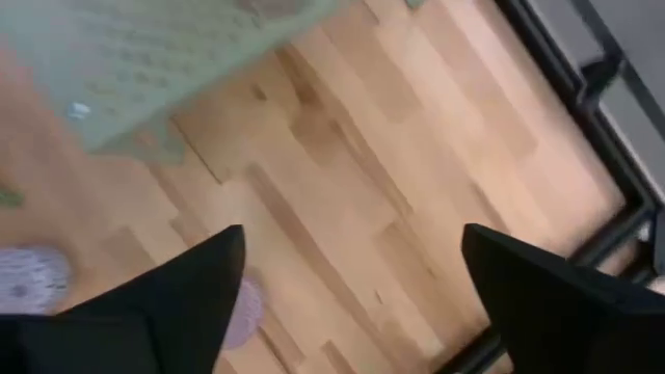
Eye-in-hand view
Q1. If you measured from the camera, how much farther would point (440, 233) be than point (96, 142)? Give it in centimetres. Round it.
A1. 17 centimeters

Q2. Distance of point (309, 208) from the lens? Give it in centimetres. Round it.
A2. 34 centimeters

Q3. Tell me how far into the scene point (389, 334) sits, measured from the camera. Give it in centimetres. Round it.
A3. 34 centimeters

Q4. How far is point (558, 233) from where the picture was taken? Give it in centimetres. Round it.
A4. 37 centimeters

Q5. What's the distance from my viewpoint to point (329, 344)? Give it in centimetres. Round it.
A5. 33 centimeters

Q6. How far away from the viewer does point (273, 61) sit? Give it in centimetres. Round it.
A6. 34 centimeters

